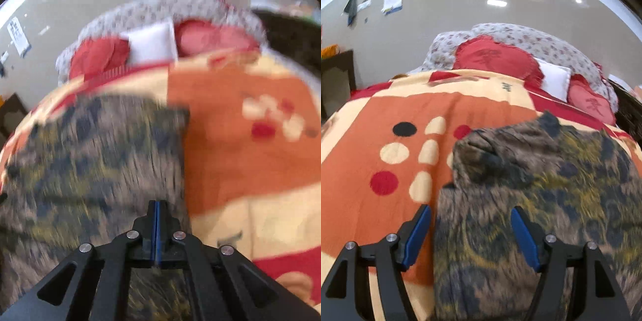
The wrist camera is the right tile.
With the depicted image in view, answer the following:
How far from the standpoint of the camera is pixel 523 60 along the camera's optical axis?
528mm

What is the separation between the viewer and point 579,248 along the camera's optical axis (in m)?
0.063

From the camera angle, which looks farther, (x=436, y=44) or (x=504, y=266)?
(x=436, y=44)

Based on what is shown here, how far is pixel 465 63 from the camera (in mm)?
586

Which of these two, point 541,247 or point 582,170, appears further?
point 582,170

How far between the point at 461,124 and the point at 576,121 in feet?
0.786

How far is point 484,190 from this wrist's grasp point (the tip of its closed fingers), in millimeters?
23

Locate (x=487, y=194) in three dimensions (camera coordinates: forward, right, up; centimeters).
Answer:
(13.9, 0.6, -3.2)

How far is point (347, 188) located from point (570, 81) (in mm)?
1018

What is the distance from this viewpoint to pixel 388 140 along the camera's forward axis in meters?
0.164

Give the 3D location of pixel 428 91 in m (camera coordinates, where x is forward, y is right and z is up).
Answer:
(0.241, -0.094, 0.126)

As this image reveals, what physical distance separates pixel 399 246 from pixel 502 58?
0.695 metres

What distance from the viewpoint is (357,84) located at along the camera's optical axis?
99.3 cm

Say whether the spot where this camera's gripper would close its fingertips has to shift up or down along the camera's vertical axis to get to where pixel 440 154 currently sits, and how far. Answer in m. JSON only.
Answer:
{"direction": "up", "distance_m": 0.049}

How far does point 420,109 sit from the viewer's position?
8.17 inches

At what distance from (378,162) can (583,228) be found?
0.246 metres

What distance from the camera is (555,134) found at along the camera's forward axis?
199 millimetres

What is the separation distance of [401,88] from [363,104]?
88 millimetres

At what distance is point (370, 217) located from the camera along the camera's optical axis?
0.103 metres

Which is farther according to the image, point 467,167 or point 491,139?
point 491,139

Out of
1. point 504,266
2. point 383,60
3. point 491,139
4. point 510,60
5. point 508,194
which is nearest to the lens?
point 504,266

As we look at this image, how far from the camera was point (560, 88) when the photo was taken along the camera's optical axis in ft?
2.086

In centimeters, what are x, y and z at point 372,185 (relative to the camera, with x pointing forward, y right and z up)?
(12.3, -11.1, -2.4)

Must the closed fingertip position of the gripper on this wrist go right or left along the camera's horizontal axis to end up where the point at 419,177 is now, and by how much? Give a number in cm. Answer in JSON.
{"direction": "left", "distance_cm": 5.2}

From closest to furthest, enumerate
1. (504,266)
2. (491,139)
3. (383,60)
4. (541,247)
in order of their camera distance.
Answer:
(541,247)
(504,266)
(491,139)
(383,60)

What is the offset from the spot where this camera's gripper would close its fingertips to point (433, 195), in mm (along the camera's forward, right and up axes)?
(6, -35, 9)

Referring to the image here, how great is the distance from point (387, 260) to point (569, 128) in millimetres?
270
